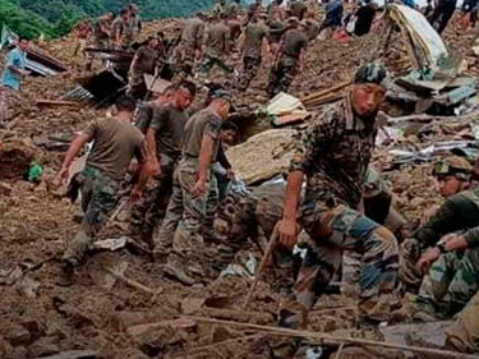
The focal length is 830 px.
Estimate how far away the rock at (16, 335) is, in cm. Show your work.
Endpoints: (4, 337), (31, 337)
Real span ≈ 16.8 cm
Span in the image = 31 − 4 = 27 px
Depth = focal length × real span ÷ span in the image = 830 × 16.8 ÷ 27 = 516.4 cm
